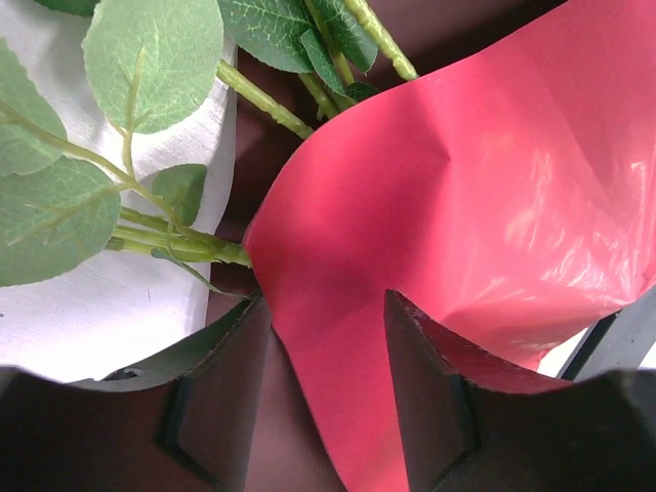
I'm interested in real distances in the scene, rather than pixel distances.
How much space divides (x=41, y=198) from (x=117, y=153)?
0.037 m

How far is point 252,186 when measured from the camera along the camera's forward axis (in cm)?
15.2

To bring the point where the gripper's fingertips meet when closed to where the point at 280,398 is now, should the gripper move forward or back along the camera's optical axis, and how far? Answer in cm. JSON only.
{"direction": "forward", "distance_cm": 4.4}

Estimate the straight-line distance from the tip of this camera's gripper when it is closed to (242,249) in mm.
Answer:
35

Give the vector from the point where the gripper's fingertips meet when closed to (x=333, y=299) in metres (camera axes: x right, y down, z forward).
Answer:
(0.003, 0.001, 0.003)

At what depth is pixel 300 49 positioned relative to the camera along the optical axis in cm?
11.5

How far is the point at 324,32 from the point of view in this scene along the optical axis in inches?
4.79

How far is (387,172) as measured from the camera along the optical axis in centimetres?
14.5

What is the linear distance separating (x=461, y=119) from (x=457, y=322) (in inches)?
3.46

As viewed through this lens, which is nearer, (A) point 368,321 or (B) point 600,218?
(A) point 368,321

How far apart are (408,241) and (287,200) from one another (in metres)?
0.051

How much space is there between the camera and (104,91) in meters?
0.094

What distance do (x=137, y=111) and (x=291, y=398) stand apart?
0.148 m

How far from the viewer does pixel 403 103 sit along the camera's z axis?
0.139 meters

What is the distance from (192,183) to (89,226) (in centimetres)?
4.2

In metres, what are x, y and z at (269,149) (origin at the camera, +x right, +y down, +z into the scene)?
(-0.023, -0.039, 0.150)

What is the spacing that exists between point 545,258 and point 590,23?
104mm

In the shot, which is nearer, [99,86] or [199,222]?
[99,86]

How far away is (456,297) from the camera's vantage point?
0.176 meters

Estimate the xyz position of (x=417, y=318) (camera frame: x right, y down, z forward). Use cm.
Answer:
(2.4, 1.8, 11.0)

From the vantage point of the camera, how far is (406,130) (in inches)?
5.62

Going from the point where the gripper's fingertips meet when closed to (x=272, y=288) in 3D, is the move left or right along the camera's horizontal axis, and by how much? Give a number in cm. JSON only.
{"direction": "left", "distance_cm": 1.9}

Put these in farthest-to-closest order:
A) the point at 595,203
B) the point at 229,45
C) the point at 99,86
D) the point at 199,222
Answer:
the point at 595,203 → the point at 199,222 → the point at 229,45 → the point at 99,86

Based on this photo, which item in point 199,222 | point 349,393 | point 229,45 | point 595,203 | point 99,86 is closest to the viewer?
point 99,86

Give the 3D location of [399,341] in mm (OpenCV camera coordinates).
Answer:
(16, 21, 94)

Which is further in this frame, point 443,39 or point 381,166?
point 443,39

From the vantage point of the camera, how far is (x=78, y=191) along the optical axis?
0.096 metres
